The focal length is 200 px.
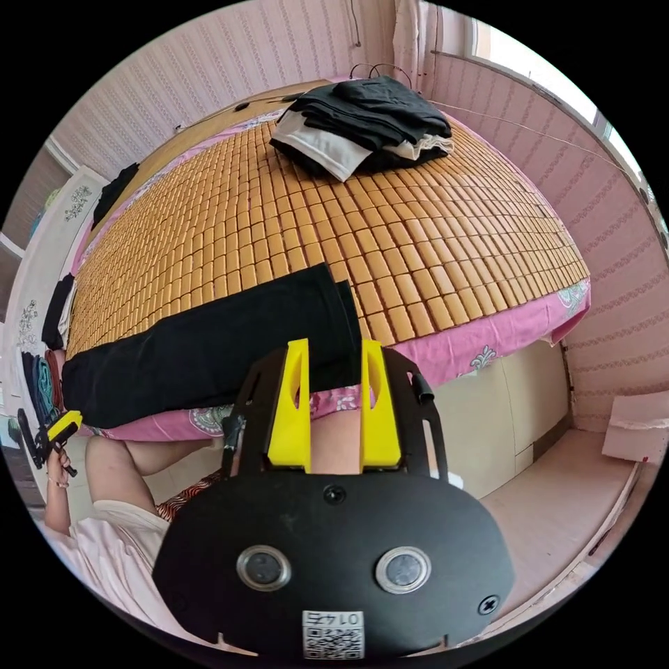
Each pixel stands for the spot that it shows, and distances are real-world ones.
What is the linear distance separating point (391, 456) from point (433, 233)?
287 millimetres

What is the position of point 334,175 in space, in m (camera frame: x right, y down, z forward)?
(-0.003, -0.278, 0.259)

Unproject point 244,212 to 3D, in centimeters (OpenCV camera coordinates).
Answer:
(-16.0, -22.6, 27.5)

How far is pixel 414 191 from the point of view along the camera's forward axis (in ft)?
0.83

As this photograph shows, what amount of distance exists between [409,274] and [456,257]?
78 mm

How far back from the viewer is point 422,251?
230 mm

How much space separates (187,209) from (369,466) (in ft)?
1.84

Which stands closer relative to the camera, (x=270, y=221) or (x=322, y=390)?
(x=322, y=390)

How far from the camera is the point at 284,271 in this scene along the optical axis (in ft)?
0.80

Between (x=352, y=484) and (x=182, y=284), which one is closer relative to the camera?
(x=352, y=484)

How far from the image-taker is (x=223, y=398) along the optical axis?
0.732ft

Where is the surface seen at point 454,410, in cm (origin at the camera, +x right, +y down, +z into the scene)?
(49.4, 28.7, 70.0)

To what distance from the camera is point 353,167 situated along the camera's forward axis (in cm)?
24.0

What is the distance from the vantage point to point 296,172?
0.948ft

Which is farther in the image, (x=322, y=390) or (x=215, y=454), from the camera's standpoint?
(x=215, y=454)

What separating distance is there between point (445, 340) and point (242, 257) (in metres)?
0.30

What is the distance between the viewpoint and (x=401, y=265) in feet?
0.75

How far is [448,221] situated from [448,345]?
0.19 meters

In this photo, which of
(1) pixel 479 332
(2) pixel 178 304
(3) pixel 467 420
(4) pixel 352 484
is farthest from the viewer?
(3) pixel 467 420

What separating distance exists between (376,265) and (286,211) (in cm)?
17.5

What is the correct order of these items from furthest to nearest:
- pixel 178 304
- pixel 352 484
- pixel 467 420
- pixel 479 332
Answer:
pixel 467 420 > pixel 178 304 > pixel 479 332 > pixel 352 484

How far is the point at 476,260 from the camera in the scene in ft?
0.72

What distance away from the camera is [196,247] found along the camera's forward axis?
10.79 inches
